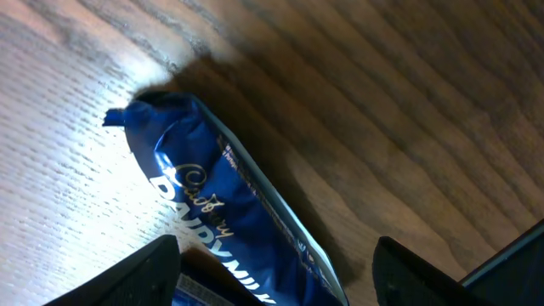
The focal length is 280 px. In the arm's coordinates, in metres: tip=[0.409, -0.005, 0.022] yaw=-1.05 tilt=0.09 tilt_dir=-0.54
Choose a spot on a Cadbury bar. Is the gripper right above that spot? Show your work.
Cadbury bar: pixel (212, 204)
Where the gripper would land: (269, 230)
Error right in the picture ≈ -0.020 m
Error up in the picture ≈ 0.015 m
Picture right, in the arm's axes = (cos(yaw), sin(yaw)) = (cos(-1.05), sin(-1.05)) = (0.498, -0.867)
Picture up, in the arm's axes = (-sin(yaw), cos(yaw)) = (0.867, 0.498)
Move = error right · picture right + error up · picture up = -0.020 · (0.498, -0.867) + 0.015 · (0.867, 0.498) = (0.003, 0.025) m
New position = tip + move = (0.409, -0.005) + (0.003, 0.025) = (0.412, 0.020) m
Length of the move = √(0.003² + 0.025²) = 0.025 m
Lined up (within 0.02 m)? 0.025 ≥ 0.02, so no
